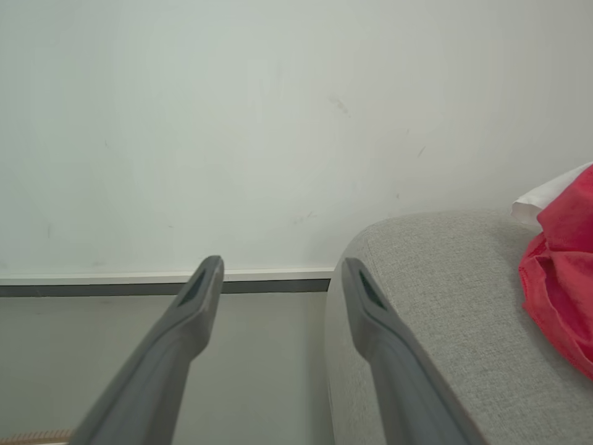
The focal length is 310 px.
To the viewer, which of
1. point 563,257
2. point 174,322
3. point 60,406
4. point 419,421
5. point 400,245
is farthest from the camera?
point 60,406

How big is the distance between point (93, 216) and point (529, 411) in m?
0.76

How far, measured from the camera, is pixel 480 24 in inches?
19.22

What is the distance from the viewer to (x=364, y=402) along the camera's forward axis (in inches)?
9.60

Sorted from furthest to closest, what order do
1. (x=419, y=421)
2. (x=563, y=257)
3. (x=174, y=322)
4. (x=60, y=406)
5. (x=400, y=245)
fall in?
(x=60, y=406), (x=400, y=245), (x=563, y=257), (x=174, y=322), (x=419, y=421)

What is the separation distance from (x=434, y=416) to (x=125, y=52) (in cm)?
62.2

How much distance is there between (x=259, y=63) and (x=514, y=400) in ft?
1.75

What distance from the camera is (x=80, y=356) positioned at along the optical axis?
589 mm

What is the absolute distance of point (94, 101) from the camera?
52.8 cm

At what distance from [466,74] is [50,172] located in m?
0.79

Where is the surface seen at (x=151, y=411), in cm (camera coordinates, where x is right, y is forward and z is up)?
(-3.0, 5.7, -3.9)

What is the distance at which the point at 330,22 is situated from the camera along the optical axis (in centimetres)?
48.5

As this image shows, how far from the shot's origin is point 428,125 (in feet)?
1.85

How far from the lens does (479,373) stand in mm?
196

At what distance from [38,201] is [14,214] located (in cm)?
7.7

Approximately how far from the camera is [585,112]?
0.55 m

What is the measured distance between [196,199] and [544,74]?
668 millimetres

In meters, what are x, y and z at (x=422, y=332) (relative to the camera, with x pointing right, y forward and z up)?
(0.101, 0.239, -0.089)

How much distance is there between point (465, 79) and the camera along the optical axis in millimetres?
527

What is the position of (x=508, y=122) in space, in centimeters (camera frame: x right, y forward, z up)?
(38.4, 56.3, 18.2)

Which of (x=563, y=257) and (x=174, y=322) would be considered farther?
(x=563, y=257)

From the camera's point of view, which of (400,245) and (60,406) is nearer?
(400,245)

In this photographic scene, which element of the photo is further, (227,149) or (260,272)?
(260,272)
